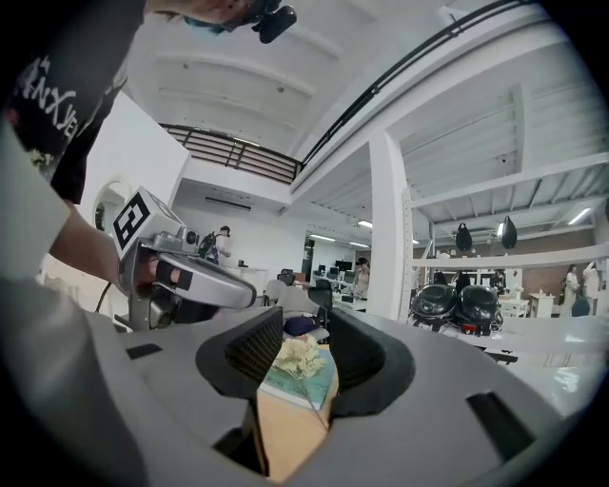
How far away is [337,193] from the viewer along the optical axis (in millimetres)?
3000

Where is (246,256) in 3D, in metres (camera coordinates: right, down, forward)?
(-1.626, 0.419, 3.838)

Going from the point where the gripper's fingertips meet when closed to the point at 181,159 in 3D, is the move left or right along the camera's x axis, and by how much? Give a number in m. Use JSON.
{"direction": "left", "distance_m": 1.335}

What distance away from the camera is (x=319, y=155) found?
2047 mm

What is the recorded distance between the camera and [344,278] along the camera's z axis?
5.158 meters

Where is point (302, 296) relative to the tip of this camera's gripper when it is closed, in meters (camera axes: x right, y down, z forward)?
(-0.027, 0.557, 1.427)

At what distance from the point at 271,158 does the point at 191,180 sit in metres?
1.933

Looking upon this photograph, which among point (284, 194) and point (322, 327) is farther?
point (284, 194)

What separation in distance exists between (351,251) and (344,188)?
11.919 ft

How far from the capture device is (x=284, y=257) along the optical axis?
4.370 metres

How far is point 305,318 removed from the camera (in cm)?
124.2

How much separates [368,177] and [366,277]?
1805mm

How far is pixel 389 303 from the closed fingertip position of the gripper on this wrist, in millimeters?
1011

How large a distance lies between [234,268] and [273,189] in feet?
7.359

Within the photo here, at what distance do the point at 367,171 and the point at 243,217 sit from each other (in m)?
3.335

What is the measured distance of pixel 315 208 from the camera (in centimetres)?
380.5

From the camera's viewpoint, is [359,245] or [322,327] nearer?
[322,327]

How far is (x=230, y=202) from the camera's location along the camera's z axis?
3.726 meters

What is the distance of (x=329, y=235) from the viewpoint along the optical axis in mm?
5171

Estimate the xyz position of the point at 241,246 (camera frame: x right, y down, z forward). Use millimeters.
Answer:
(-1775, 152, 3792)

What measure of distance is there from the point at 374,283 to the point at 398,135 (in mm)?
1412

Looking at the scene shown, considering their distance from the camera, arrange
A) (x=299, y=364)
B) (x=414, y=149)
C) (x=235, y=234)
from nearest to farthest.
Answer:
(x=299, y=364), (x=414, y=149), (x=235, y=234)

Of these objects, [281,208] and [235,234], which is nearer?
[235,234]

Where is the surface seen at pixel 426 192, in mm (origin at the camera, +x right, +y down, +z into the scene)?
(2332, -937, 2196)

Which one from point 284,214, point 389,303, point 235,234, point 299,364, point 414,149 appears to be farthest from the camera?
point 284,214

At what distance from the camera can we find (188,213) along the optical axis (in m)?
3.187

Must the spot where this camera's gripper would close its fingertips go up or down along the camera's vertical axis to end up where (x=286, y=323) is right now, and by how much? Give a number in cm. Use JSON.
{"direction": "down", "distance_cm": 68.2}
